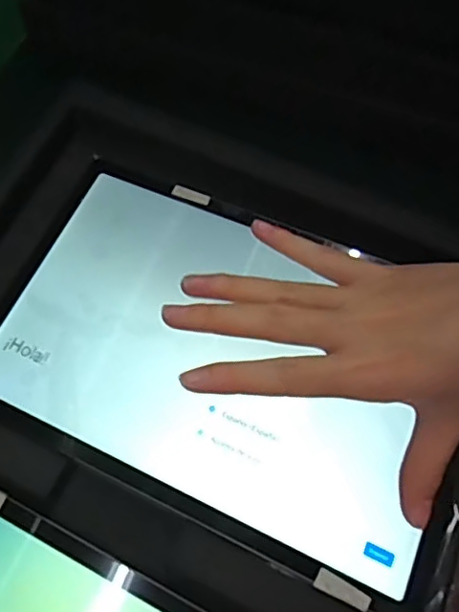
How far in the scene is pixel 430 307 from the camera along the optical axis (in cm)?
25.4

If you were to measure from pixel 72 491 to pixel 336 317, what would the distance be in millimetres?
152

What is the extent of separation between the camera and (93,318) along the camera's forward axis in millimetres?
321

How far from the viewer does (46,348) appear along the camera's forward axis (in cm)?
31.5

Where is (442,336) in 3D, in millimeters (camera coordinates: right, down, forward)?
(86, 12, 244)

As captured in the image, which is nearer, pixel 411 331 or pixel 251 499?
pixel 411 331

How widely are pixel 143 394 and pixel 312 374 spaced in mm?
99

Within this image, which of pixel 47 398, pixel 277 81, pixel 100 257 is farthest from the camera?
pixel 277 81

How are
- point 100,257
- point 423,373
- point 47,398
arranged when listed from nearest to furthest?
point 423,373 < point 47,398 < point 100,257

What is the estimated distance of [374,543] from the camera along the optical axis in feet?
0.906

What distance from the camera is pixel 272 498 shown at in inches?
11.25

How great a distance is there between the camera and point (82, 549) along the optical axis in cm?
28.4

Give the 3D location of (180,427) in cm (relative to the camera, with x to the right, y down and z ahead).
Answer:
(-2.5, 6.1, 30.0)

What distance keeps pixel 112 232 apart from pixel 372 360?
17.3 cm

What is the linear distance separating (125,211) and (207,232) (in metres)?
0.052

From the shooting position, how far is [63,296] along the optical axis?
0.326 m

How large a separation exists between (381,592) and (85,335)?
7.36 inches

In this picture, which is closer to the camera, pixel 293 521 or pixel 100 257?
pixel 293 521

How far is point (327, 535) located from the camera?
0.914 feet

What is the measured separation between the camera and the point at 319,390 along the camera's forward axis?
0.248 metres

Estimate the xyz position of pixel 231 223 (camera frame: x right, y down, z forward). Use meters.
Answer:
(0.001, -0.049, 0.343)

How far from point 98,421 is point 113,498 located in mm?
38

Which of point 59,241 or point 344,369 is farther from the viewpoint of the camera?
point 59,241
